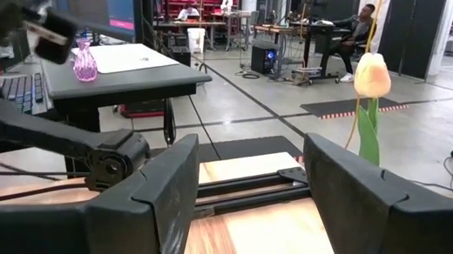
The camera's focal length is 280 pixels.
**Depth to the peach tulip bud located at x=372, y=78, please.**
26.7 cm

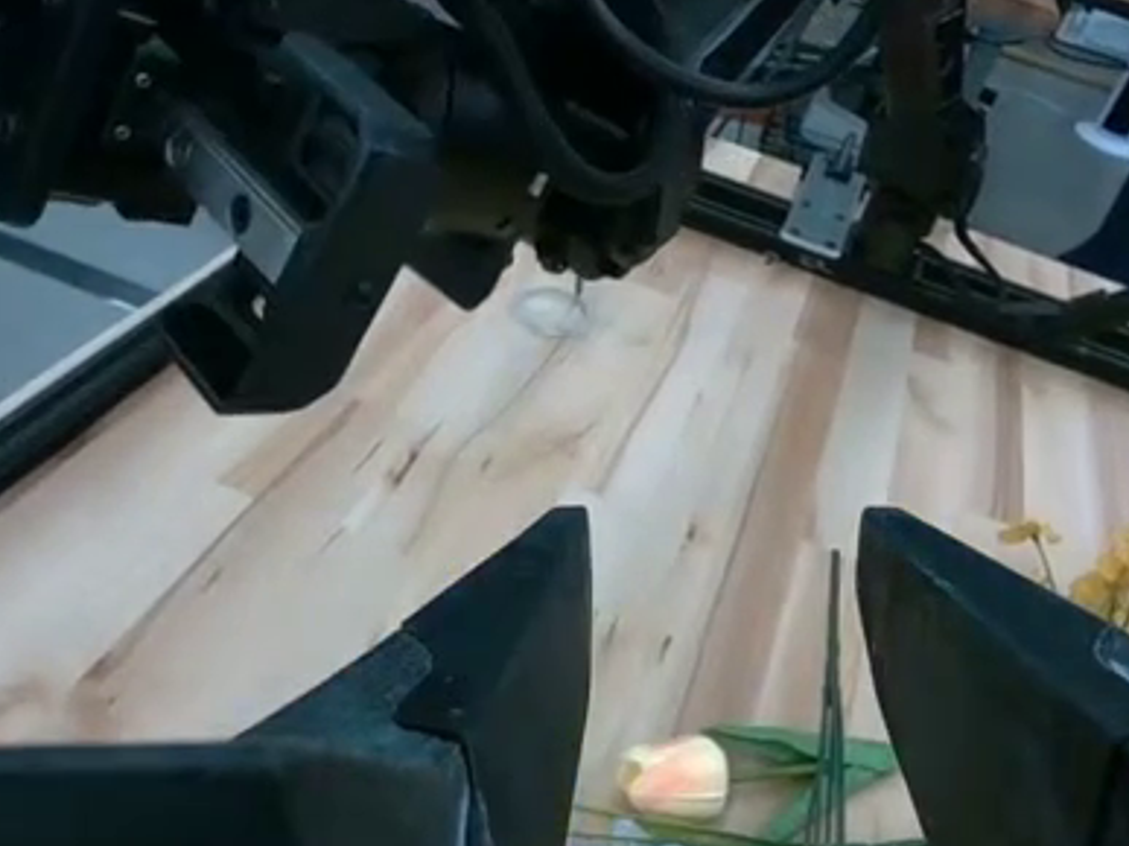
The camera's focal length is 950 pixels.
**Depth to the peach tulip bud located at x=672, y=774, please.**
37.7 cm

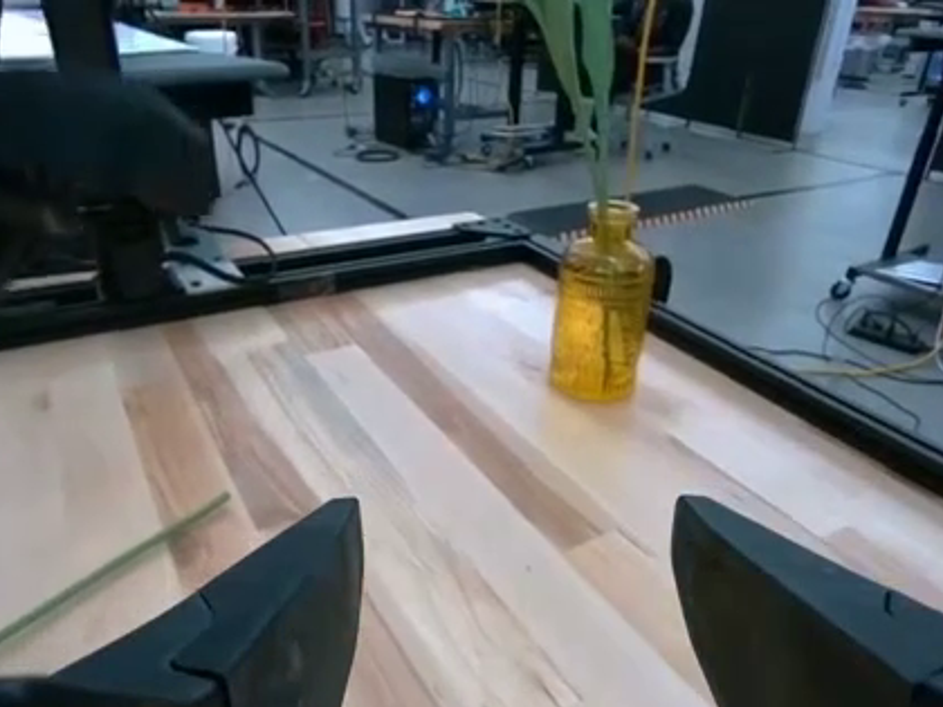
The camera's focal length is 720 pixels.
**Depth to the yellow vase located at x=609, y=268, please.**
47.3 cm

